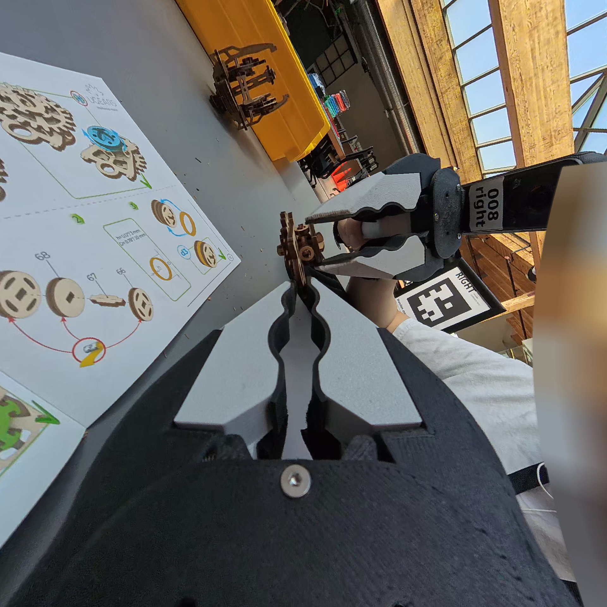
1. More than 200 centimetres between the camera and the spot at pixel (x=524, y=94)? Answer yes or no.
yes
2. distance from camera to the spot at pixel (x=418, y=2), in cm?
From where the picture was taken, the spot at pixel (x=418, y=2) is about 475.5 centimetres away.
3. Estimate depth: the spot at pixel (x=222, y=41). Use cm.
From where the picture was taken, the spot at pixel (x=222, y=41) is about 34.9 centimetres away.
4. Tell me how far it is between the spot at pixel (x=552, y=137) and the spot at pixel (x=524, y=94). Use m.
Between the spot at pixel (x=552, y=137) and the spot at pixel (x=524, y=94), the distance is 0.710 metres.
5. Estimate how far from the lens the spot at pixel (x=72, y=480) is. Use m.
The spot at pixel (x=72, y=480) lies at roughly 0.082 metres from the camera.
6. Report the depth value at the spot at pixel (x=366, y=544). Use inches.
In this image, the depth of the spot at pixel (x=366, y=544) is roughly 1.7 inches.
